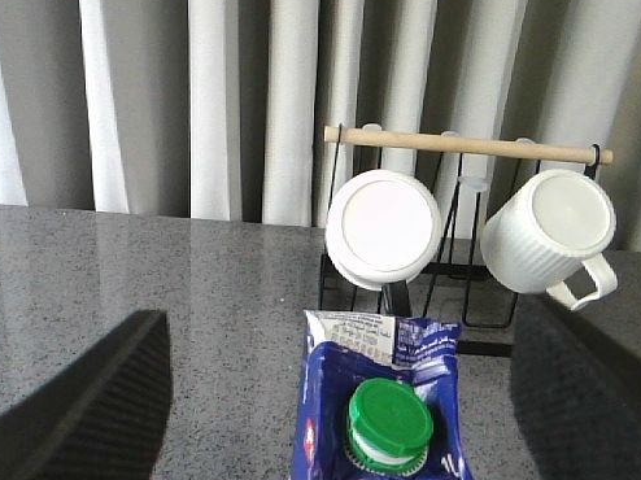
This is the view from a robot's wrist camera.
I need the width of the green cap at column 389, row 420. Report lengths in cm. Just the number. 2.9
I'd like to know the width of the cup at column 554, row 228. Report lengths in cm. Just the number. 10.0
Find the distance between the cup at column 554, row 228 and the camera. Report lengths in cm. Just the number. 48.5
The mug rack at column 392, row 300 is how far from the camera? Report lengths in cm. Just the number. 48.4
